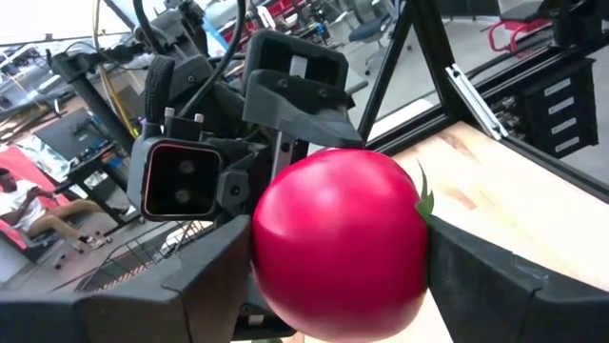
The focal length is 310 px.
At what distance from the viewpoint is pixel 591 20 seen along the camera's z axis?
51.0cm

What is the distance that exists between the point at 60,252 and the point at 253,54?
18.884 feet

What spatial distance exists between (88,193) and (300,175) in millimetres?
4669

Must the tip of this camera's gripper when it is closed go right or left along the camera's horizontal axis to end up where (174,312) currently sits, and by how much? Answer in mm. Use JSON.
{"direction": "left", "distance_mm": 34}

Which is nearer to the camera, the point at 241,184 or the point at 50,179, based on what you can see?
the point at 241,184

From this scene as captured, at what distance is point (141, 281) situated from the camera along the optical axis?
6.2 cm

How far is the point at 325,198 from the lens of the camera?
3.56 inches

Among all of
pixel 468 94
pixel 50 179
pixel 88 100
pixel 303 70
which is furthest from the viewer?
pixel 50 179

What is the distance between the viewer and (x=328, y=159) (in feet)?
0.330

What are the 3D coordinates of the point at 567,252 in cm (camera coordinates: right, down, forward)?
(25.5, 7.7, 29.8)

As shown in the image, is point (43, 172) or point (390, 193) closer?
point (390, 193)

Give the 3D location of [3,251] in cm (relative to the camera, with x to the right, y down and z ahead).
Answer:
(-426.9, 107.5, 429.2)

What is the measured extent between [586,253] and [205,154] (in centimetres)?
35.3

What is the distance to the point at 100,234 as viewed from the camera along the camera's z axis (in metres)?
3.945

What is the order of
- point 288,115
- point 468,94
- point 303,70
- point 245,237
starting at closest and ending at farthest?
point 245,237, point 288,115, point 303,70, point 468,94

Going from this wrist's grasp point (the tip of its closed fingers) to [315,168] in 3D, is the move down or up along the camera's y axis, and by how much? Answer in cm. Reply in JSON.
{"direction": "up", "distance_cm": 2.1}

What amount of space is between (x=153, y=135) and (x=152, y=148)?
0.018 meters

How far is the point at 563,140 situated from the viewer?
0.591m

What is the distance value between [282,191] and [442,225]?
0.051 metres

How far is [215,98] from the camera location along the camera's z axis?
0.797 feet

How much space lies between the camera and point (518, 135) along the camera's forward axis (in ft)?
1.963

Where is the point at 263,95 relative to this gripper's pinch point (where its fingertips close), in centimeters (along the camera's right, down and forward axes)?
(-3.3, -6.0, 5.3)

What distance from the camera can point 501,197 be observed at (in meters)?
0.390

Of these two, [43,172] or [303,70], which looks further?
[43,172]

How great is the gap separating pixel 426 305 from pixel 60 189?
4.611 meters

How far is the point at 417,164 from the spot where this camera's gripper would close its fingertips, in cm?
47.1

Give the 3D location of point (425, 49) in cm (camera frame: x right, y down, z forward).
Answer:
(20.2, -21.4, 52.3)
